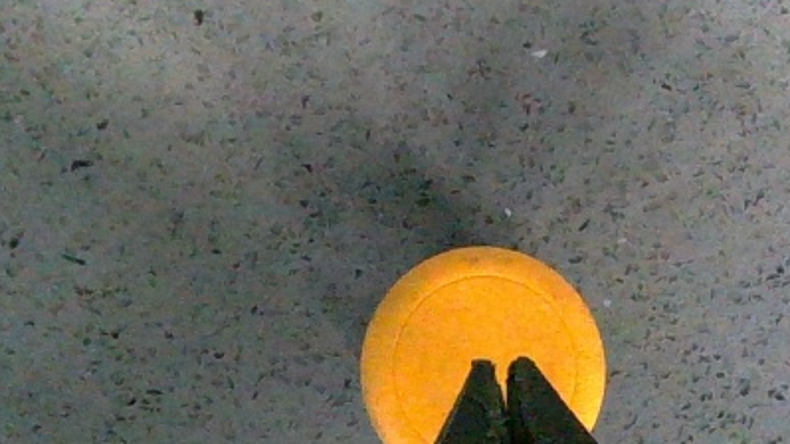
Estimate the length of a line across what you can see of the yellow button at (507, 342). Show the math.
Real size ≈ 3.5 cm
Opposite edges: (363, 379), (594, 321)
Apparent size = √((594 − 363)² + (379 − 321)²) = 238 px
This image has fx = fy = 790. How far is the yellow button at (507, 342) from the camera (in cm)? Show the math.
Distance = focal length × real size ÷ apparent size = 790 × 3.5 ÷ 238 = 11.6 cm
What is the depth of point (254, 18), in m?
0.20
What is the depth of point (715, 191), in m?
0.20
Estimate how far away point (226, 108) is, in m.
0.20
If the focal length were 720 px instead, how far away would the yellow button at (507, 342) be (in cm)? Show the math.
Distance = focal length × real size ÷ apparent size = 720 × 3.5 ÷ 238 = 10.6 cm
